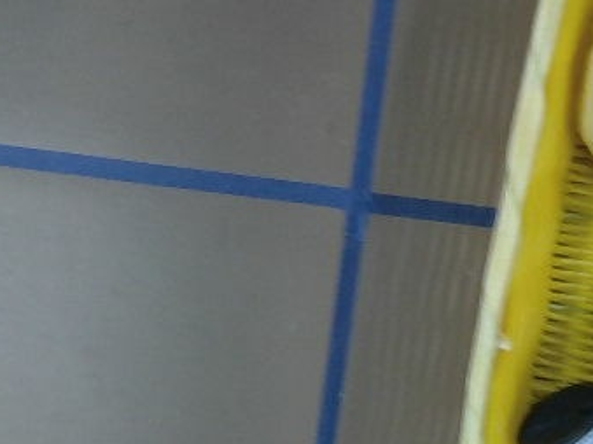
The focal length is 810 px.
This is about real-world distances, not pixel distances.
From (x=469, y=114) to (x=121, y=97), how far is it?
16.0cm

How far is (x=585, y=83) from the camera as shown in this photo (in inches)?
12.87

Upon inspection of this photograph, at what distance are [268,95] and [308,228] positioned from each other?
2.53 inches

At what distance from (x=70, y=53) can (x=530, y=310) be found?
23.8 centimetres

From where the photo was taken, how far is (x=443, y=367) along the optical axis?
15.41 inches

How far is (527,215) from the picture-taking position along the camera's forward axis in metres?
0.310

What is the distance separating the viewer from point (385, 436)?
0.401 metres

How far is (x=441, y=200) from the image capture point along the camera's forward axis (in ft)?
1.239

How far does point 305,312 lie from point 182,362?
0.220ft

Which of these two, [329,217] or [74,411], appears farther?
[74,411]

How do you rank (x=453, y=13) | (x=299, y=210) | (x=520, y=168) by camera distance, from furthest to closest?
(x=299, y=210), (x=453, y=13), (x=520, y=168)

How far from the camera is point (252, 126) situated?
38.2 cm

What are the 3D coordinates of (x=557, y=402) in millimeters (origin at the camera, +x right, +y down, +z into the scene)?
(117, 81, 351)

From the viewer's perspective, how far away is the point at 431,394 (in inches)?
15.54

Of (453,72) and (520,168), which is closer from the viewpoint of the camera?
(520,168)

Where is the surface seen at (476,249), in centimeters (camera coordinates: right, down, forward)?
(8.6, 1.3, 37.9)

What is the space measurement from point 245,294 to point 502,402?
135 millimetres

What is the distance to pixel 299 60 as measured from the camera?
37.5 cm

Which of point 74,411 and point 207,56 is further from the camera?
point 74,411

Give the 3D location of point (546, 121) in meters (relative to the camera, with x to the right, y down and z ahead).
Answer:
(0.096, -0.039, 0.305)

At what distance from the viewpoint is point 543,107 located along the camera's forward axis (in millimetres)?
300

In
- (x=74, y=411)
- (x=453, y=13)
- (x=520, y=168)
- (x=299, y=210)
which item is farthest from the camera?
(x=74, y=411)

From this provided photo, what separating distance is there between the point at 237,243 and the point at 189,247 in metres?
0.023
